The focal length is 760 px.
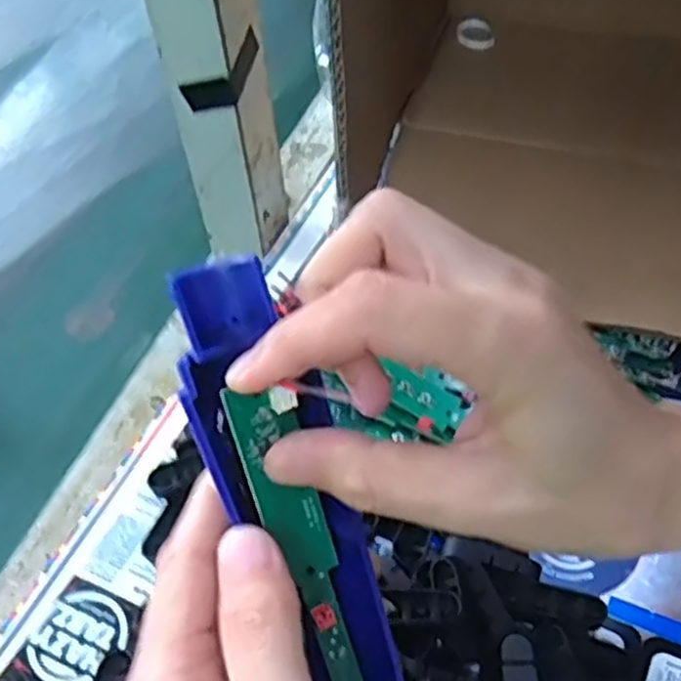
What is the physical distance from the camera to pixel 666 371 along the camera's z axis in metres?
0.42

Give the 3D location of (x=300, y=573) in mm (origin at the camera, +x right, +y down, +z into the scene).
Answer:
(-12, 74, 233)

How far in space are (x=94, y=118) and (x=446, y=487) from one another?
506 mm

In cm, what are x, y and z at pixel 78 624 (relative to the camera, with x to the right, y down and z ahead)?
(-12.1, 13.4, 35.6)

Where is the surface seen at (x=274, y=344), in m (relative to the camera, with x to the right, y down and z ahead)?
(-0.016, 0.002, 0.196)

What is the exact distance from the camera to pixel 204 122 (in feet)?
1.44

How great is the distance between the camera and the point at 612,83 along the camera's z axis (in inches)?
27.55

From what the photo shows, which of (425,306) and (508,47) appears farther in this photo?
(508,47)

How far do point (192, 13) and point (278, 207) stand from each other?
0.451ft

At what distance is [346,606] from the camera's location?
240 mm

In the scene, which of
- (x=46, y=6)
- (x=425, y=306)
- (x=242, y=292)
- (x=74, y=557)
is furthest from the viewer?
(x=46, y=6)

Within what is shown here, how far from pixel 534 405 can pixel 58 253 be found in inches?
16.22

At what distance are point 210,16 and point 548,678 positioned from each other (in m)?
0.34

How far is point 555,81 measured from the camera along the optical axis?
0.72m

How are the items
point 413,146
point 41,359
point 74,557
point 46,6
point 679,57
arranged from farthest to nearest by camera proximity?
point 46,6, point 679,57, point 413,146, point 41,359, point 74,557

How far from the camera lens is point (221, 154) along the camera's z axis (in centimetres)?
44.8

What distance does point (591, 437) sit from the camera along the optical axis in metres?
0.19

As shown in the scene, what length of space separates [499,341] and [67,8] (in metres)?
0.66

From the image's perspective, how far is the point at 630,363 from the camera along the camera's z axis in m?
0.41

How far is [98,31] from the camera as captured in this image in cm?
67.7

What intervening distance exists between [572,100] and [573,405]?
611mm

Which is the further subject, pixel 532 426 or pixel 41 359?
pixel 41 359

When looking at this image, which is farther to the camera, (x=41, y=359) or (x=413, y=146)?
(x=413, y=146)
